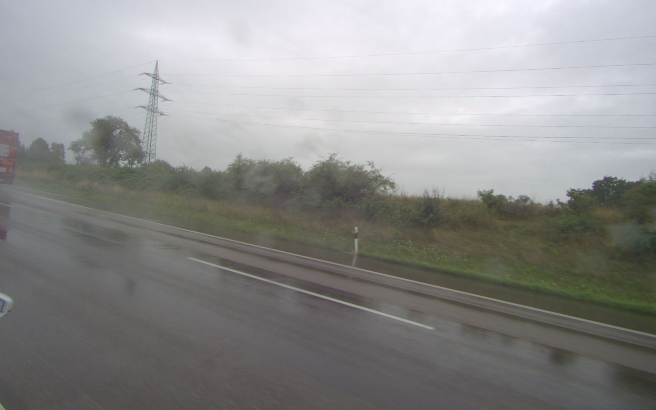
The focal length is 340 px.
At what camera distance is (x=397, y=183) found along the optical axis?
22448 mm

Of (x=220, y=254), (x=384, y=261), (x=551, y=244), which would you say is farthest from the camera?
(x=551, y=244)

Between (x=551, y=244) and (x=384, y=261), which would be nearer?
(x=384, y=261)

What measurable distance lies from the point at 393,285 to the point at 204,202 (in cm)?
1970

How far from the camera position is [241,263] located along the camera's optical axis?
8.30m

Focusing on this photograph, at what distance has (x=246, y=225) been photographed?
1830 centimetres

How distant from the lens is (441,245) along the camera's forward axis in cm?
1608

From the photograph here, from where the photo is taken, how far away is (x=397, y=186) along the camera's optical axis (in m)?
22.1

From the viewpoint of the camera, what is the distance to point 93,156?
2787 inches

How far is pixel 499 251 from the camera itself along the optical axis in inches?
588

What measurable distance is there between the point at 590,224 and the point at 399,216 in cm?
876

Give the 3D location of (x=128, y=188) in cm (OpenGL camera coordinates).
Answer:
(-1922, 241, -3226)

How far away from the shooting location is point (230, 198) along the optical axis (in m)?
26.5

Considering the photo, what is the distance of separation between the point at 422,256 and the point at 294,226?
812cm

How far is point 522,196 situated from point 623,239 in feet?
15.6

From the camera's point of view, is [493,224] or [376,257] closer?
[376,257]

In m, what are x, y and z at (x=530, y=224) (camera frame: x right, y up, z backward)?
(10.09, -0.51, -16.93)

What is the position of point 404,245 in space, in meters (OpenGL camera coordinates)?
(3.57, -1.45, -16.16)

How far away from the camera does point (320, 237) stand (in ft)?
59.9

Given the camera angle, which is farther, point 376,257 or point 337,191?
point 337,191

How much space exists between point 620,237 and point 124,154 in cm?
8066

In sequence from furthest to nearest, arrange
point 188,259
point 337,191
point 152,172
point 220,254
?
1. point 152,172
2. point 337,191
3. point 220,254
4. point 188,259

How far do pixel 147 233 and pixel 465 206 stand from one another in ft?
50.9
